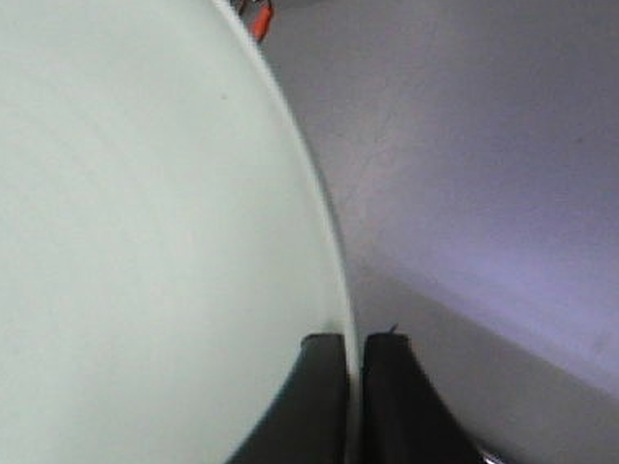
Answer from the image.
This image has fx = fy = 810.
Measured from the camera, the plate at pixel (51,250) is 16.0 cm away.
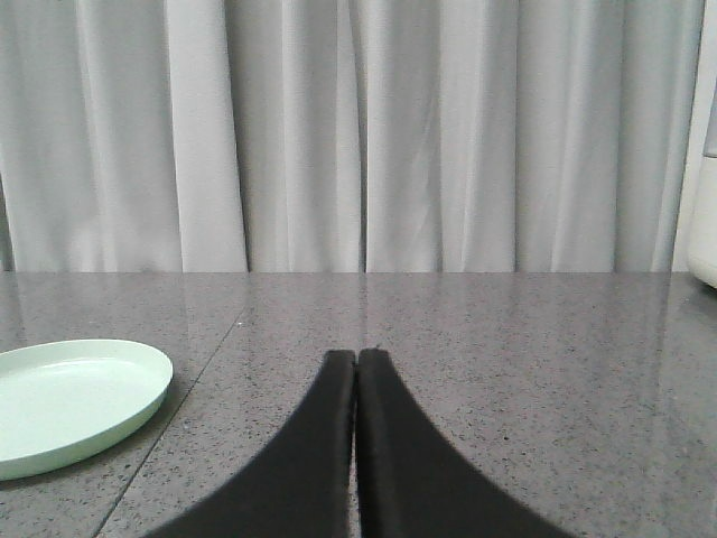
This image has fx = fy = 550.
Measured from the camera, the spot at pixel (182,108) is 74.1 cm away.
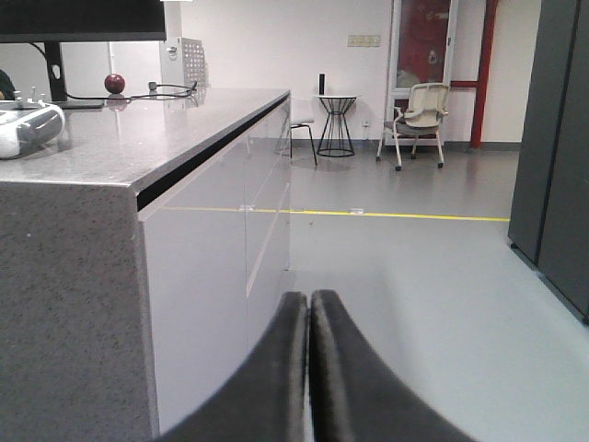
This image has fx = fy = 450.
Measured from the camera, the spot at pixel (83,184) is 48.3 cm away.
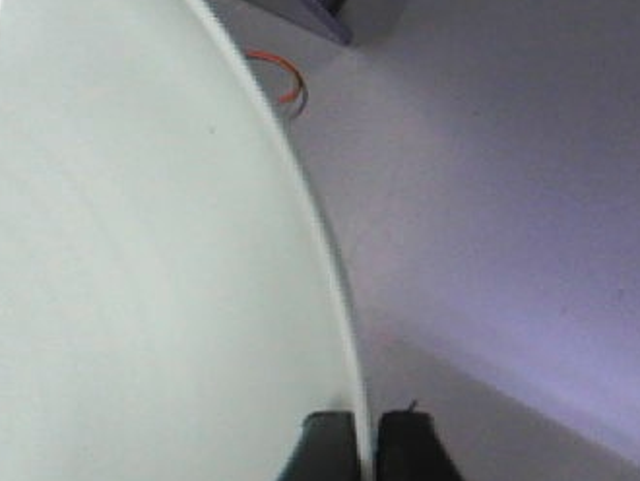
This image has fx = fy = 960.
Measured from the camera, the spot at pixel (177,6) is 14.0 cm away.
